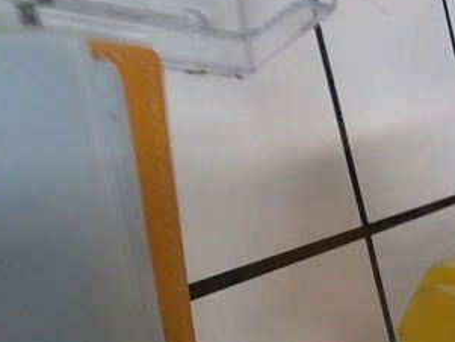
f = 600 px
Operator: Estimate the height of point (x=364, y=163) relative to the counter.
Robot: 0 millimetres.
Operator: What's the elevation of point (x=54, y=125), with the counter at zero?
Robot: 15 millimetres.
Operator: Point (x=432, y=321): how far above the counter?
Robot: 46 millimetres.
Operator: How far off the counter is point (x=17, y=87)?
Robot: 15 millimetres.
